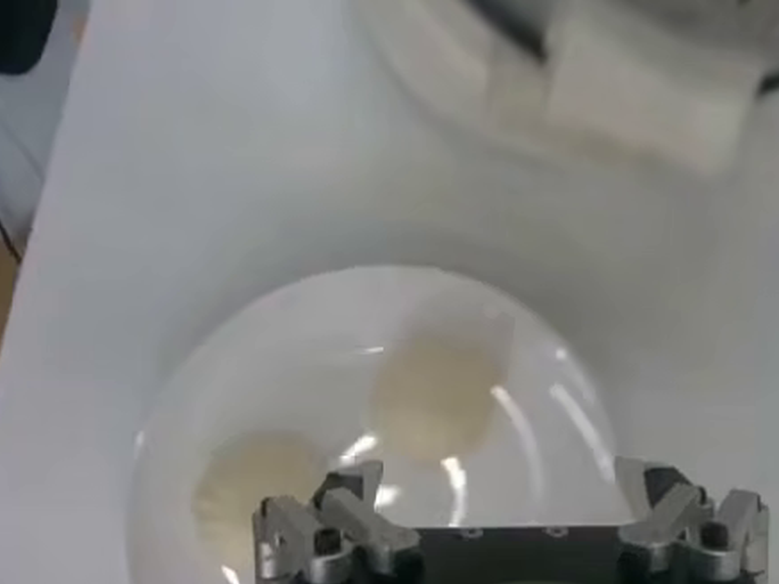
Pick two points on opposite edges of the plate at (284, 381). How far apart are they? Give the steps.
Physical size ~ 29.4 cm
Edges: (129, 525), (576, 358)
Size in pixels = sqrt((576 - 129)**2 + (525 - 358)**2) = 477 px
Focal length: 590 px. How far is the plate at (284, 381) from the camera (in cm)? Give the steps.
Depth = focal length * physical size / size in pixels = 590 * 29.4 / 477 = 36.4 cm
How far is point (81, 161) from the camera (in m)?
0.339
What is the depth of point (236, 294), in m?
0.363
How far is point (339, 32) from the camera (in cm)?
37.2
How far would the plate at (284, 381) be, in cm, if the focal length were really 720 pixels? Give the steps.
Depth = focal length * physical size / size in pixels = 720 * 29.4 / 477 = 44.4 cm
